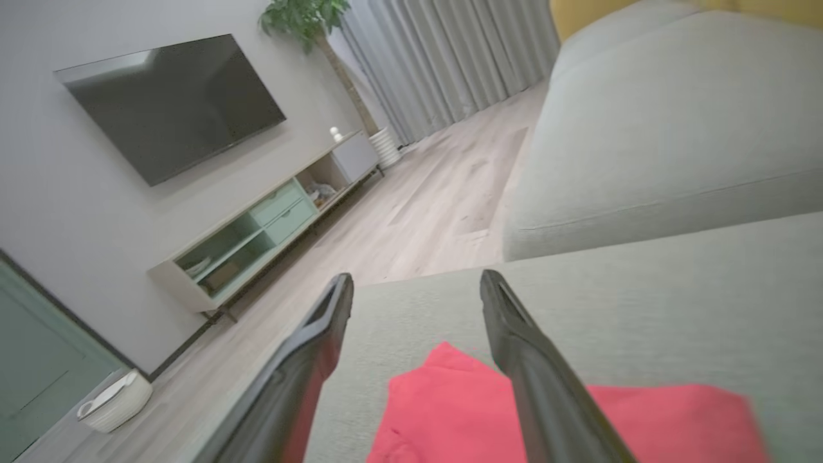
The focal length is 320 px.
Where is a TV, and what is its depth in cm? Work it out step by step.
Pixel: (173, 103)
Opposite edges: (148, 50), (203, 161)
Size in the image = √((203 − 148)² + (161 − 50)²) = 124 px
Real size ≈ 73.3 cm
Depth = focal length × real size ÷ size in the image = 320 × 73.3 ÷ 124 = 189.2 cm
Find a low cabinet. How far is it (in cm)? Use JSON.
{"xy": [257, 232], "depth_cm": 203.3}
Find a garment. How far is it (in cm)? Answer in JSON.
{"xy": [450, 411], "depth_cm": 19.7}
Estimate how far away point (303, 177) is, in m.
2.707
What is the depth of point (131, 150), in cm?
172.3
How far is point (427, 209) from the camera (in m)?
1.759
